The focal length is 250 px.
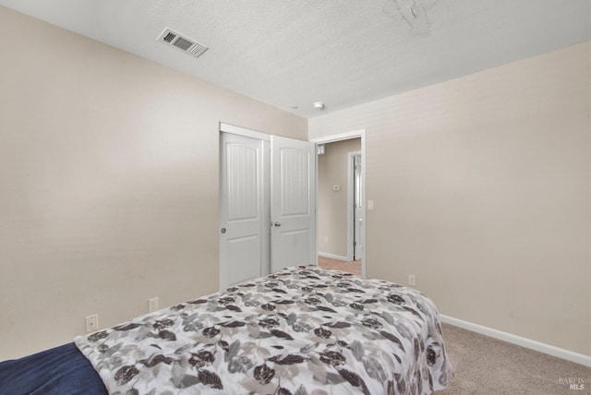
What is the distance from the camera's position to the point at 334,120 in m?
3.54

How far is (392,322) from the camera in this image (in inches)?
45.6

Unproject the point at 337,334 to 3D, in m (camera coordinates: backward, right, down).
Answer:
(-1.05, 0.18, 0.57)

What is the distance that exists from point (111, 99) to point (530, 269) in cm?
373

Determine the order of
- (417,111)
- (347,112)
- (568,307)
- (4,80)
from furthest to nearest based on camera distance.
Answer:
(347,112)
(417,111)
(568,307)
(4,80)

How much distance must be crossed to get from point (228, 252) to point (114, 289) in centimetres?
108

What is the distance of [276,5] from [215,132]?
4.74 feet

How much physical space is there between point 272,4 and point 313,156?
7.64 feet

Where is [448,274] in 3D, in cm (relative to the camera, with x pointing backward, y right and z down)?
(-256, 155, 78)

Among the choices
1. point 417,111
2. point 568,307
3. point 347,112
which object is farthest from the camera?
point 347,112

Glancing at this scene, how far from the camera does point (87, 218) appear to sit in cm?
190

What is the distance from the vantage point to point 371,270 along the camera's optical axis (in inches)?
122

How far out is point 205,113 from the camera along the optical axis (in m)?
2.62

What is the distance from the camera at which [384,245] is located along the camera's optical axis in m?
3.02

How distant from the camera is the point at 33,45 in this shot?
1688 millimetres

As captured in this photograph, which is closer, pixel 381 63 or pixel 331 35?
pixel 331 35

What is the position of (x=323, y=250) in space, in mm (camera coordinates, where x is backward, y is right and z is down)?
(-5281, 591, 1115)

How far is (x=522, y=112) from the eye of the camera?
218cm

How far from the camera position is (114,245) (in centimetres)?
202

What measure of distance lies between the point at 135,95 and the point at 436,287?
3.40m

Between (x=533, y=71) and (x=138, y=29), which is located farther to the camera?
(x=533, y=71)

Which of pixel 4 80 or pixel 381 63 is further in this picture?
pixel 381 63

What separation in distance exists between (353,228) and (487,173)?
2772 mm
